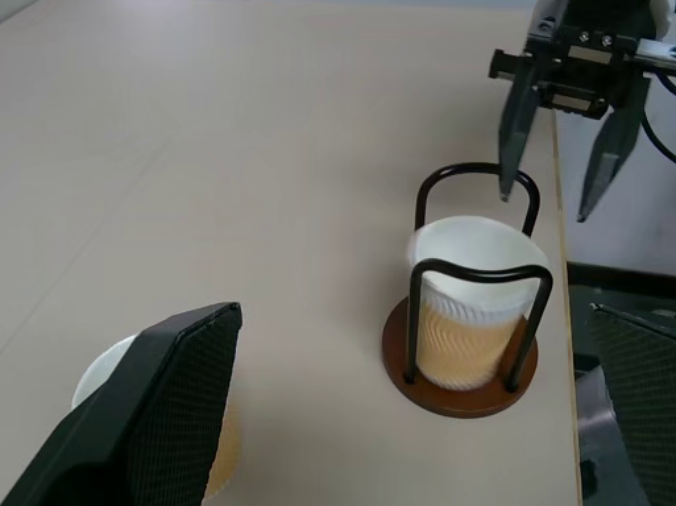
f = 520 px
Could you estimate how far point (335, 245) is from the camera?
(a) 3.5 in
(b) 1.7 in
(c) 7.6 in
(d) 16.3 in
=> d
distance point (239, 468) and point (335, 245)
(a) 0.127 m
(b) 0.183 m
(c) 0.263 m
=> b
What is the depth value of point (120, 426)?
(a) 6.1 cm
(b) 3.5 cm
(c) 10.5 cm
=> a
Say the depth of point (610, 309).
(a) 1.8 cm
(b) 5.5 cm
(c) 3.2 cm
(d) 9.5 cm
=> d
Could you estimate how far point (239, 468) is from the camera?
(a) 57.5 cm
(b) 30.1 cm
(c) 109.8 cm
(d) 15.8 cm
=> b
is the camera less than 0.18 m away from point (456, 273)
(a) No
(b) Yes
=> a
